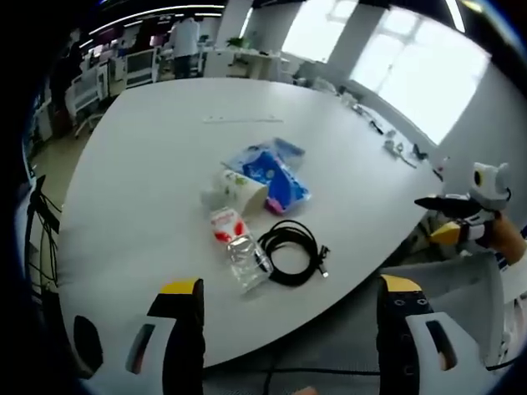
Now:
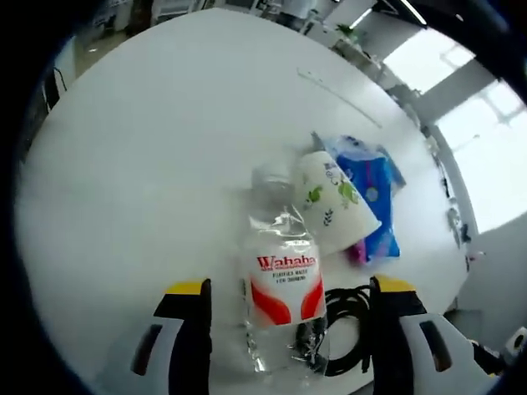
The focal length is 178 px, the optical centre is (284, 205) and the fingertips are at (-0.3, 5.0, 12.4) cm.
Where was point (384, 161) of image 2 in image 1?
[266, 152]
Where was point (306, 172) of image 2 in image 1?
[219, 183]
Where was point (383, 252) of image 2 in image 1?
[293, 199]
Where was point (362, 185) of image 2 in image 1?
[263, 172]
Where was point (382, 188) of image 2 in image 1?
[274, 167]
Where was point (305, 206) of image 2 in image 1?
[225, 198]
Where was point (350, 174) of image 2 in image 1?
[252, 170]
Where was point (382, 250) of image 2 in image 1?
[292, 198]
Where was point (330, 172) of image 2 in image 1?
[230, 177]
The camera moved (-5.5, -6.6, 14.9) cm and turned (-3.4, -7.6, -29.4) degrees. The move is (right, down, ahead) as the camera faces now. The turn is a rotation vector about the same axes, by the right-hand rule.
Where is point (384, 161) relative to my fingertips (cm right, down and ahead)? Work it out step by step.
Same point in image 1: (266, 152)
Lens distortion: too large to triangulate
Estimated depth: about 19.5 cm
Right of the camera: about 12.7 cm
Down from the camera: about -5.5 cm
Offset = (right, down, depth) - fingertips = (12.7, -5.5, 19.5) - (-0.3, 5.0, 12.4) = (13.0, -10.5, 7.1) cm
Between the fingers? no
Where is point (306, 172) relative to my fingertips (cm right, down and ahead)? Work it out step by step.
Same point in image 1: (219, 183)
Lens distortion: too large to triangulate
Estimated depth: about 14.6 cm
Right of the camera = (x - centre x) * depth / focal length = (306 - 284) * 14.6 / 178 = 1.8 cm
Down from the camera = (y - centre y) * depth / focal length = (172 - 205) * 14.6 / 178 = -2.7 cm
Offset = (right, down, depth) - fingertips = (1.8, -2.7, 14.6) - (-0.3, 5.0, 12.4) = (2.1, -7.7, 2.2) cm
Between the fingers? no
